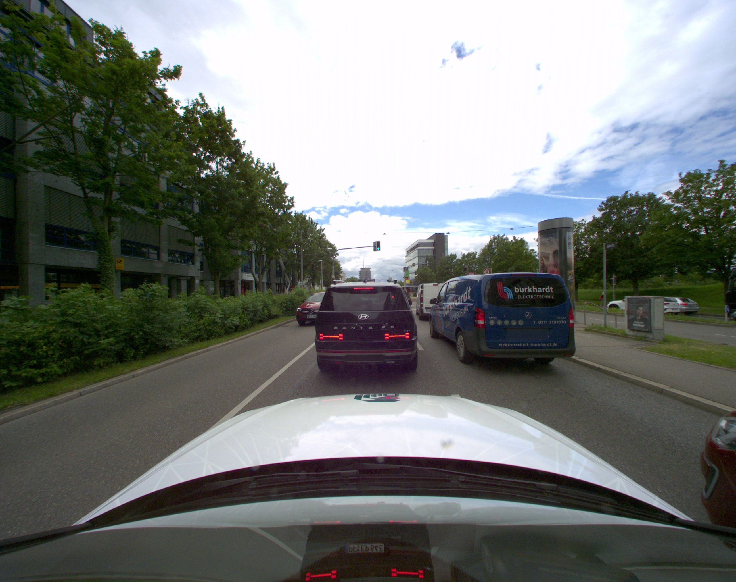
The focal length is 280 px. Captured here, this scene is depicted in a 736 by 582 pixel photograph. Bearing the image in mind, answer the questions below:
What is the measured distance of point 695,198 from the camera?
2254 cm

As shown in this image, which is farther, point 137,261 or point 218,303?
point 137,261

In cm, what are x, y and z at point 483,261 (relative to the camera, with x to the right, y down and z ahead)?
(2562, -627, 6375)

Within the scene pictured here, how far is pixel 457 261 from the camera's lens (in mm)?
65372

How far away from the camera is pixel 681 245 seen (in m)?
23.5

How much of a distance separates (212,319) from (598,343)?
37.2ft

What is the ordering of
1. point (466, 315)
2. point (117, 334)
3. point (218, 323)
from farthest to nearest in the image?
point (218, 323) → point (117, 334) → point (466, 315)

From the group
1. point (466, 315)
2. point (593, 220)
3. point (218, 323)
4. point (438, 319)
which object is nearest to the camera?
point (466, 315)

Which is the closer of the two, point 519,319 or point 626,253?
point 519,319

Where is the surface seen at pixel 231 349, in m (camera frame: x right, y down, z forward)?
(-4.14, 1.75, 8.08)

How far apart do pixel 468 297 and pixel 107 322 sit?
7649 mm

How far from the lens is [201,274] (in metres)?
29.5

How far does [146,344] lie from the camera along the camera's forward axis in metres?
6.79

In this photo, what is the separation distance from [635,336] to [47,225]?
23707 mm

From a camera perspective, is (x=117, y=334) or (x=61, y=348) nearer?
(x=61, y=348)

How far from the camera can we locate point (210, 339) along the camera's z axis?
936cm

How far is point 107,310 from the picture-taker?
5.80 m

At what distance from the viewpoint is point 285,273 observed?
1665 inches

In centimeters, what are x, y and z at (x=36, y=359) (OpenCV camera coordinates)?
(-566, 116, 462)

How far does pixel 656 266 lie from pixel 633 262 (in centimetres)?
197

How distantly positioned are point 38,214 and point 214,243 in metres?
7.49

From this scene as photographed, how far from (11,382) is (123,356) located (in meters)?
1.95

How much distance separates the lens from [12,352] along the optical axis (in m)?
4.34
